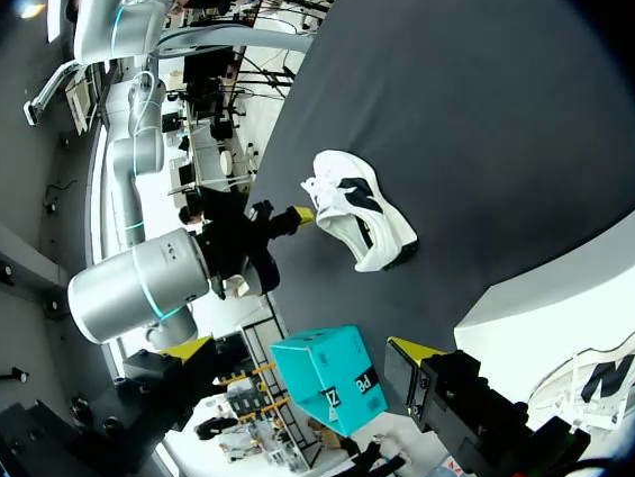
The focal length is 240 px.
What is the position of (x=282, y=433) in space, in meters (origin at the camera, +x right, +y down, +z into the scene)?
(-0.417, 2.583, 2.345)

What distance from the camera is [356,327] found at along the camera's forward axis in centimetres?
60.6

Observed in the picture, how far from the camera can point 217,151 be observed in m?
3.81

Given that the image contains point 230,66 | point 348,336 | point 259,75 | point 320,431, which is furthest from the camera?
point 320,431

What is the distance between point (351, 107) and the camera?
44.8 cm

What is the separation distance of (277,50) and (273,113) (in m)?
0.77

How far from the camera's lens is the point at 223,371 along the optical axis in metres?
2.03

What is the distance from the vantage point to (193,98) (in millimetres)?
2811

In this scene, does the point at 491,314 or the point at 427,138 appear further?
the point at 427,138

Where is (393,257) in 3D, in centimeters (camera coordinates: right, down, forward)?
(12.9, 3.0, 38.5)

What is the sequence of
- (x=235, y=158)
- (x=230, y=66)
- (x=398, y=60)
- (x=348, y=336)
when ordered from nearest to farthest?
(x=398, y=60) → (x=348, y=336) → (x=230, y=66) → (x=235, y=158)

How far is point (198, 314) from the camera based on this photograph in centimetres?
289.8

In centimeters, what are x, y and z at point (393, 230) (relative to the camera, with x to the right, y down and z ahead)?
(13.3, -1.6, 39.8)

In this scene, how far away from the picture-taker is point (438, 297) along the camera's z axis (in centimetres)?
37.8

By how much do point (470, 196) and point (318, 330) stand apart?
2.108 feet

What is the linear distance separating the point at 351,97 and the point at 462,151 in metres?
0.27

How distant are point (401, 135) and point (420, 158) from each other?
5.5 cm

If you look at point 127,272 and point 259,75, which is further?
point 259,75

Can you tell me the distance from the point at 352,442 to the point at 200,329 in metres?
2.77

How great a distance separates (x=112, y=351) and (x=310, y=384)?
9.292ft

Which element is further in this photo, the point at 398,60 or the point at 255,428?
the point at 255,428

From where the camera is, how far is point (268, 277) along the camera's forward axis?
28.9 centimetres

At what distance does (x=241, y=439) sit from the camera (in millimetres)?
2354
